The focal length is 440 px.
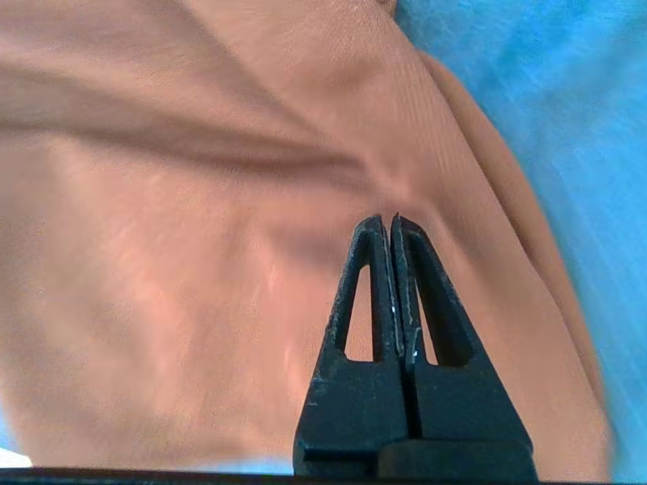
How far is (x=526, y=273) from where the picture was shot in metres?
0.133

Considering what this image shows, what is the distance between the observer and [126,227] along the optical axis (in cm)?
16.3

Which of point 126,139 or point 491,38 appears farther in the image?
point 126,139

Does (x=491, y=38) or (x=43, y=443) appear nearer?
(x=491, y=38)

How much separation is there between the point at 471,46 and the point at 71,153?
0.464 feet

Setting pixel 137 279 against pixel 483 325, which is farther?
pixel 137 279

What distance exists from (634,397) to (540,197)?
7.7 cm

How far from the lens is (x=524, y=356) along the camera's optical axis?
0.453ft

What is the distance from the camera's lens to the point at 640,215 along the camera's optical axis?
126 millimetres

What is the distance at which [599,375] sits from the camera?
139mm

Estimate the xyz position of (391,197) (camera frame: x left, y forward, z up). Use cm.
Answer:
(-2.1, 13.6, 1.4)

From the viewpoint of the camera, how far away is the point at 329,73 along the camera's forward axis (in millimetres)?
132

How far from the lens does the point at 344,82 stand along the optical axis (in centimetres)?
13.1

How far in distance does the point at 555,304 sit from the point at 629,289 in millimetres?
24

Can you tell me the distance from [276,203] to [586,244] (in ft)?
0.331

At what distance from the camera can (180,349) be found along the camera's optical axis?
16.9 cm

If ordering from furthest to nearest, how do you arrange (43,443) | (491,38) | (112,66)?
(43,443) > (112,66) > (491,38)

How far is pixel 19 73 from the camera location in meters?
0.154

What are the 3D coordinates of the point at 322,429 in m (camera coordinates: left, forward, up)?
(0.000, 0.074, -0.032)

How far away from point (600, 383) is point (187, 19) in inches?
7.15

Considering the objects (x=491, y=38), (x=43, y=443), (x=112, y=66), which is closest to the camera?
(x=491, y=38)

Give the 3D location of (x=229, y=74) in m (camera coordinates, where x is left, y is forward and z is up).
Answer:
(0.030, 0.140, 0.054)

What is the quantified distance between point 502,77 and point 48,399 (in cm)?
21.3
